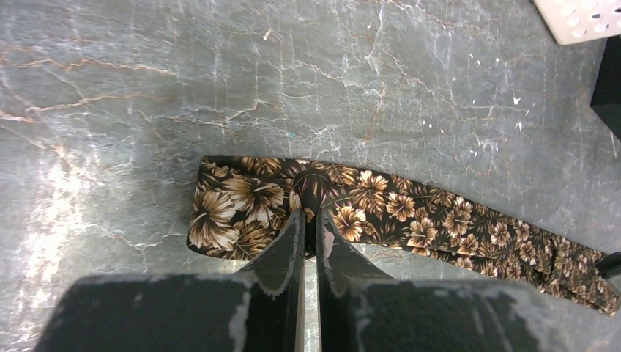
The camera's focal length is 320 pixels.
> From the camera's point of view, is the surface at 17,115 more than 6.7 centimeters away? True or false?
true
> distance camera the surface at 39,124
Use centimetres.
12.6 centimeters
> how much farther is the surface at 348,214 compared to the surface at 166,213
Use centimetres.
4.3 centimeters
